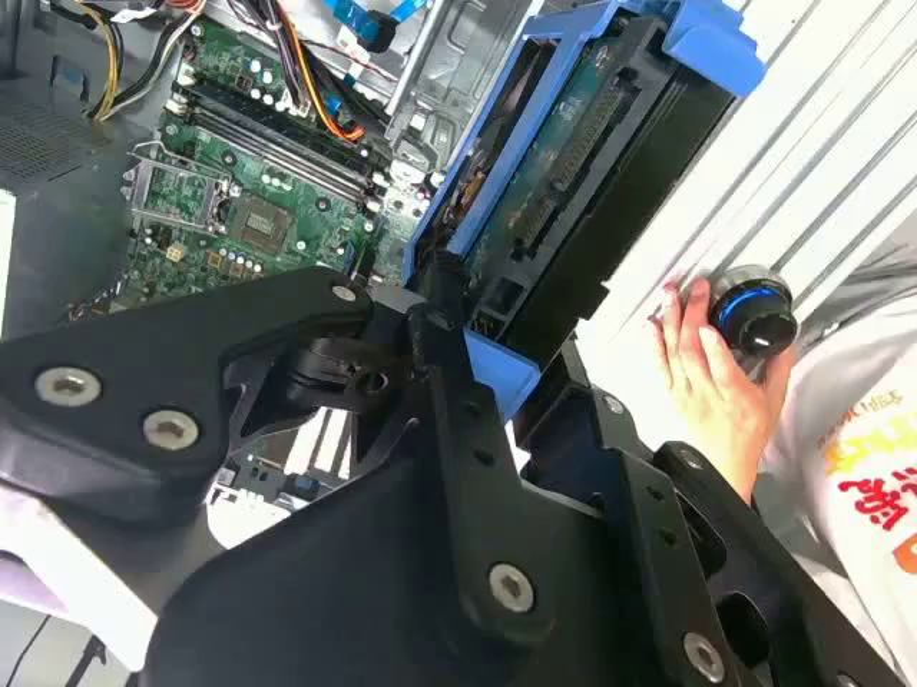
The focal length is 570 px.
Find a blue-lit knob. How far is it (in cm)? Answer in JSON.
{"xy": [752, 301], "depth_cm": 45.1}
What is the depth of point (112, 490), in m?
0.060
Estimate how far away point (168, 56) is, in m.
0.382
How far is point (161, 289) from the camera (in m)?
0.478
